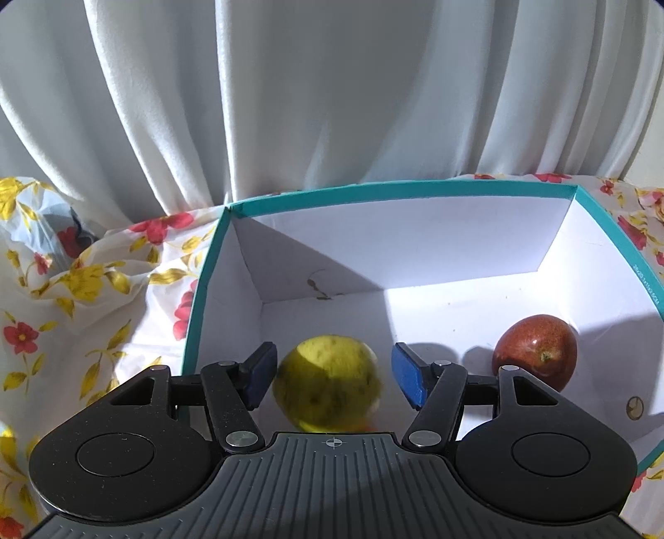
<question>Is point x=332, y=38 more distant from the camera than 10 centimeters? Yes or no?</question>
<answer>yes</answer>
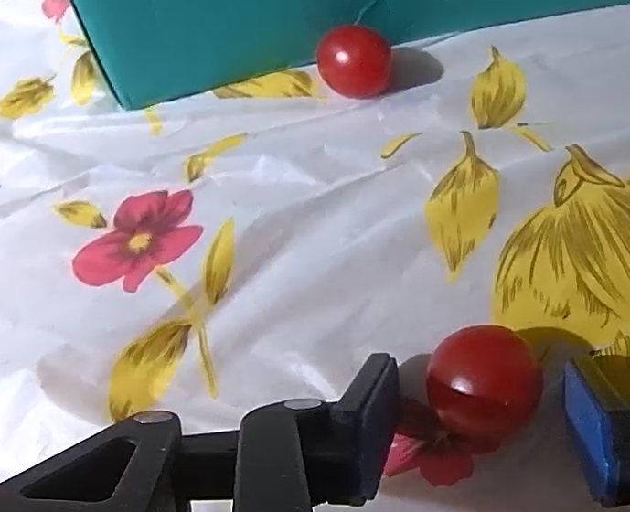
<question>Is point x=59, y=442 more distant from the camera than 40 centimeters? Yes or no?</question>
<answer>no</answer>
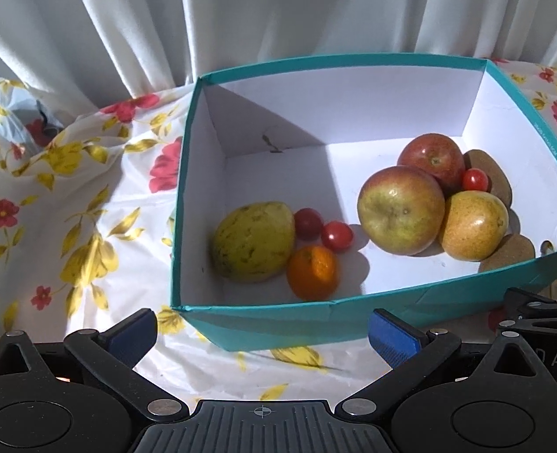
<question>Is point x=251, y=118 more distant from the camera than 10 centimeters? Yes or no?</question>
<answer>yes</answer>
